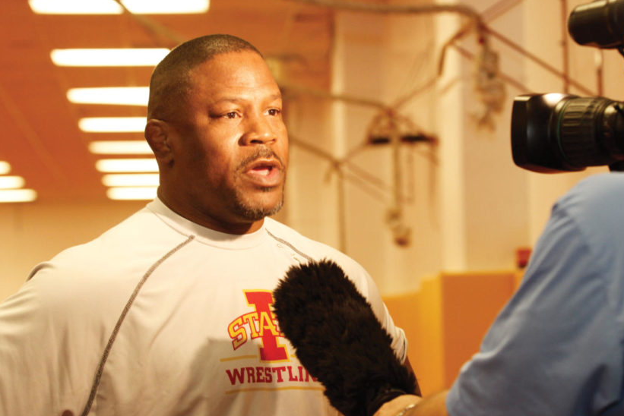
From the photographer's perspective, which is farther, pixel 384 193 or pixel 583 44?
pixel 384 193

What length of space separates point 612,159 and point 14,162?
11545mm

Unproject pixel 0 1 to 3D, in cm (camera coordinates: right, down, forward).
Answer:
(-238, -158, 630)

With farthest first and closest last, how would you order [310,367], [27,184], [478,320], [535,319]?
[27,184]
[478,320]
[310,367]
[535,319]

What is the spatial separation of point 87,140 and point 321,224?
10.5 ft

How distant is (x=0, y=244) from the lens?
50.5ft

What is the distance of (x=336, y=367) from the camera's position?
1.12m

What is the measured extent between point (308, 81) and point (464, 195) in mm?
5136

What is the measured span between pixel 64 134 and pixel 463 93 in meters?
6.37

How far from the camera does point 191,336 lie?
1410 millimetres

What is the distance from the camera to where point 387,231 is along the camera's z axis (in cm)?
840

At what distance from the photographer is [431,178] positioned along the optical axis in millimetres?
7016

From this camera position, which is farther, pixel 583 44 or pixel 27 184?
pixel 27 184

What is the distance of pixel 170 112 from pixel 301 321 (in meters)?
0.59

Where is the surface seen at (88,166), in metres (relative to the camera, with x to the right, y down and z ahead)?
(-3.35, -0.62, 12.34)

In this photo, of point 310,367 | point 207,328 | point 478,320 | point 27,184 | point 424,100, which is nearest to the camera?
point 310,367

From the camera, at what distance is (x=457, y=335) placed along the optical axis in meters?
4.87

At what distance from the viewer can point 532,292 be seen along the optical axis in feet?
2.97

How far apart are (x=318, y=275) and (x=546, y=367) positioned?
0.47 m

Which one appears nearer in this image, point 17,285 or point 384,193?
point 384,193

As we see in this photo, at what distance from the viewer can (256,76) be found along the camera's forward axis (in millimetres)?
1607

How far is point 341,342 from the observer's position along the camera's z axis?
3.74 ft

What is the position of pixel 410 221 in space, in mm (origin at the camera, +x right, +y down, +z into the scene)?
(905, 123, 7585)
